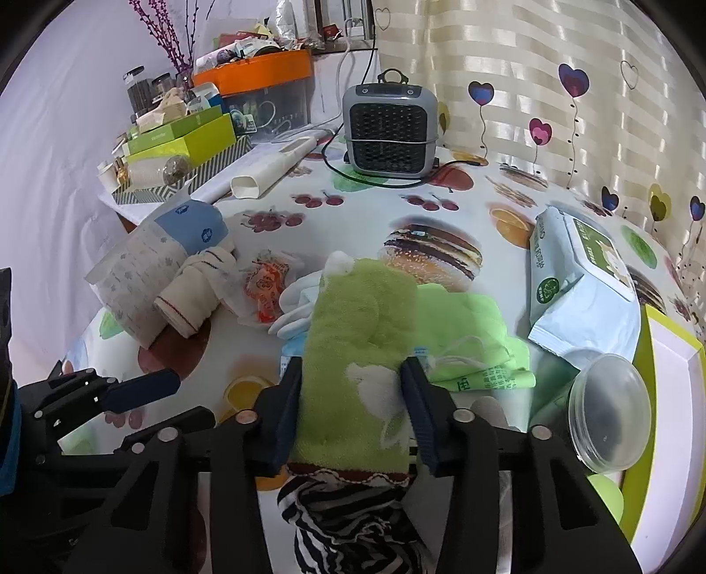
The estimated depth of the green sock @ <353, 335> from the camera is 11.1 cm.
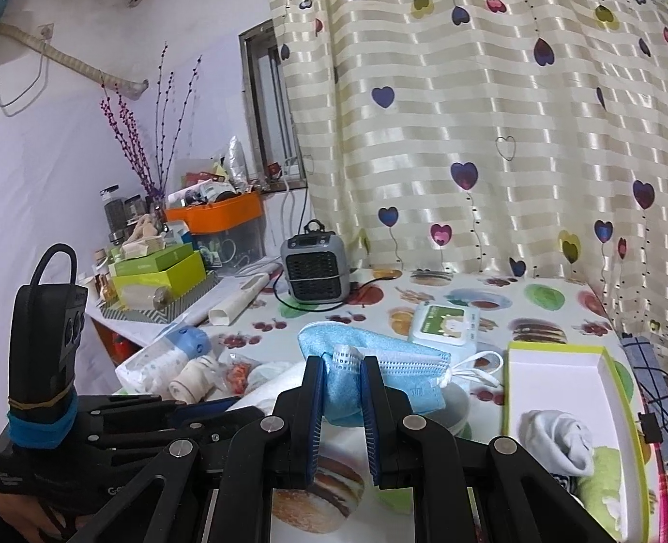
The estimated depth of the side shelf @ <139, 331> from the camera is 57.3 cm.
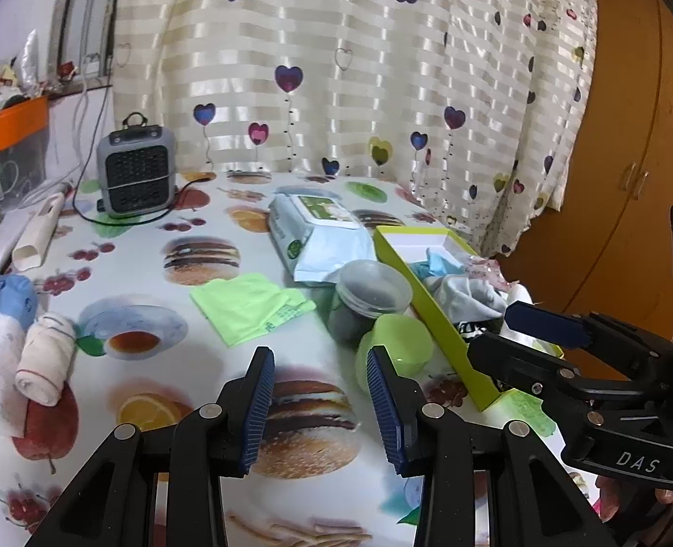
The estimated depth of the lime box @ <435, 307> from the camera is 30.3 cm.
